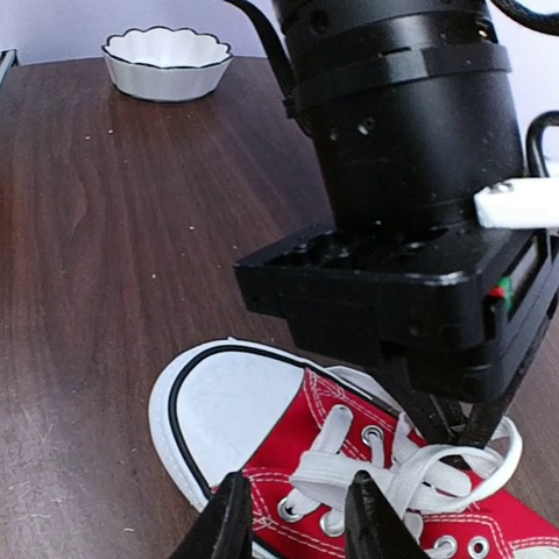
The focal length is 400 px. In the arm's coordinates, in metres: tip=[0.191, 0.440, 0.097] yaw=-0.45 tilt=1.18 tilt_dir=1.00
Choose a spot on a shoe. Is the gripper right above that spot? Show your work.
Shoe: pixel (248, 408)
Where the gripper would land: (267, 511)
Gap right in the picture ≈ -0.008 m
Gap up in the picture ≈ 0.039 m
Picture right, in the arm's axes = (cos(yaw), sin(yaw)) = (cos(-0.45), sin(-0.45)) = (0.900, -0.435)
Picture up, in the arm's axes = (-sin(yaw), cos(yaw)) = (0.435, 0.900)
Move = gap right × picture right + gap up × picture up = -0.008 × (0.900, -0.435) + 0.039 × (0.435, 0.900) = (0.010, 0.039) m
New position = tip + move = (0.191, 0.440) + (0.010, 0.039) = (0.201, 0.479) m
Distance to move = √(0.010² + 0.039²) = 0.040 m
Lined up (within 0.02 m)? 0.040 ≥ 0.02, so no
